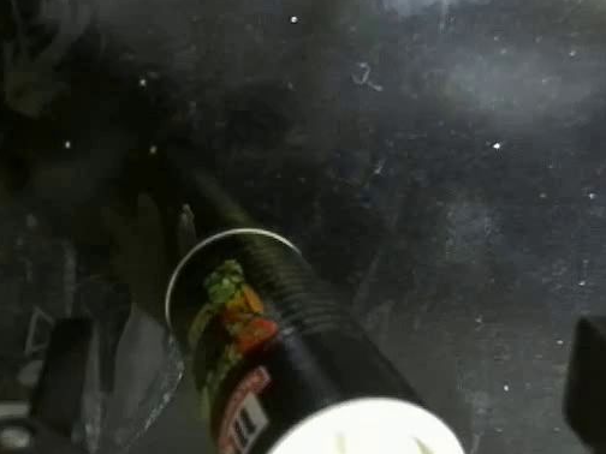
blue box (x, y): No blue box in view.
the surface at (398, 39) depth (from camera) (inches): 8.6
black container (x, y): (299, 350)
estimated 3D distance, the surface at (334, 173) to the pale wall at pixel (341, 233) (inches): Not visible.
